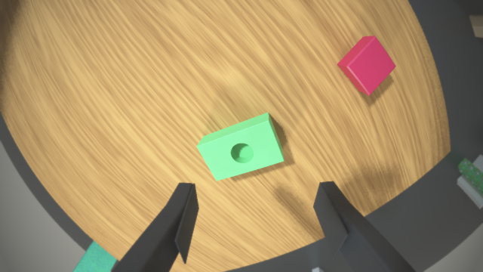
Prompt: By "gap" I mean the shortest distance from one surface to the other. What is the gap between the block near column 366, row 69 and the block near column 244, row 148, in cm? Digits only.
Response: 8.0

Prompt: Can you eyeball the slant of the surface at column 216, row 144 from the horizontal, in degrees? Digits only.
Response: 1

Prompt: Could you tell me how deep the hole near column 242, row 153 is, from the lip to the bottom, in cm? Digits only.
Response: 1.1

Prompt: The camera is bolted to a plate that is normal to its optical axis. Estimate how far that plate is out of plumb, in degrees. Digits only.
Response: 65

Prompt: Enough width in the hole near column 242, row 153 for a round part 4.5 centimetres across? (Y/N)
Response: N

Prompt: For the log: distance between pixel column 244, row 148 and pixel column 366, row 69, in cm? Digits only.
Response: 13.4

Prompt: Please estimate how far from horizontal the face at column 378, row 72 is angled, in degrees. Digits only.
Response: 0

